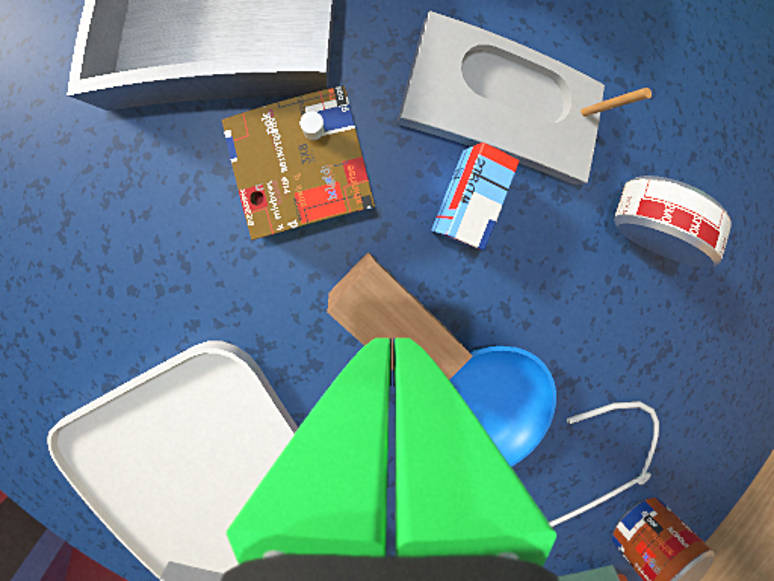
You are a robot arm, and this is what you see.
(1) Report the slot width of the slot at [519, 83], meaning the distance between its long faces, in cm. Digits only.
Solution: 3.8
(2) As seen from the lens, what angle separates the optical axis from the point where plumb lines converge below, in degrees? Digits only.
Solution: 14
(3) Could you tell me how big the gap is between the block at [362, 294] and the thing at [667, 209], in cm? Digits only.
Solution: 13.6
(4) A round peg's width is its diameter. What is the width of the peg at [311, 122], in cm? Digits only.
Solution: 1.1
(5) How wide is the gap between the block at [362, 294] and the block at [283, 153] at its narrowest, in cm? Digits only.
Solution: 2.7
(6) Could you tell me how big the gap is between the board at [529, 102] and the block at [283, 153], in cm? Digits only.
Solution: 2.8
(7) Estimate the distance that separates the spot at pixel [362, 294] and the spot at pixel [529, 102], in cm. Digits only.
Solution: 16.9
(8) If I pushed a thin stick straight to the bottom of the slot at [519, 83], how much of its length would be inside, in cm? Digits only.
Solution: 1.1
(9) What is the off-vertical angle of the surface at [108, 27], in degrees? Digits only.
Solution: 0
